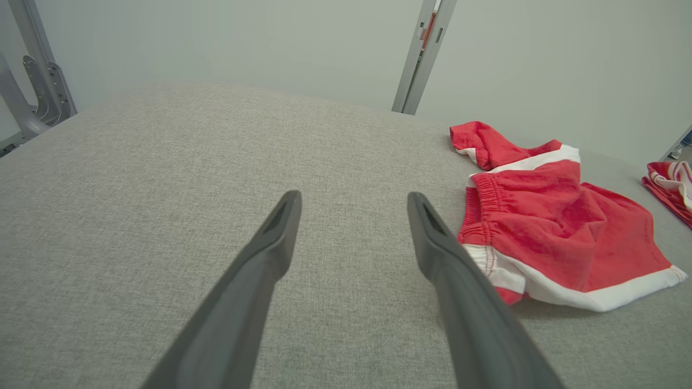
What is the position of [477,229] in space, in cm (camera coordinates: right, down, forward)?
(9.3, 3.1, 18.5)

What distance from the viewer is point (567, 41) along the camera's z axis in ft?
2.257

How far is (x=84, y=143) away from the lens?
25.9 centimetres

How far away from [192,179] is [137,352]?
5.60 inches

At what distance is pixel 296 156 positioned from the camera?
11.48 inches

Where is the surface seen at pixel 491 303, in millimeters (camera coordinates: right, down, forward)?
(33, 27, 59)

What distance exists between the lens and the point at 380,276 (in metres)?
0.200

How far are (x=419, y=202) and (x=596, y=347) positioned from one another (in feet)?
0.742

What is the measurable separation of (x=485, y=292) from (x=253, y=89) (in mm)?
469

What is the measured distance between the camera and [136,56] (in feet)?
2.317

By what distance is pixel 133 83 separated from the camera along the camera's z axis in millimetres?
747

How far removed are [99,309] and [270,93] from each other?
375mm

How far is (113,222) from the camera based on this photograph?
0.627 ft

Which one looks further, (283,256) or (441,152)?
(441,152)

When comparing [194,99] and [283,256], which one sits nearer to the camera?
[283,256]

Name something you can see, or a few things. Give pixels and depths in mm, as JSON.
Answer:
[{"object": "garment", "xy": [546, 227], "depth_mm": 199}]

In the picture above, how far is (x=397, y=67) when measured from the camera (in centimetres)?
72.8

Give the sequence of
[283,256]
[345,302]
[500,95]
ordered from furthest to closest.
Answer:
[500,95] → [345,302] → [283,256]
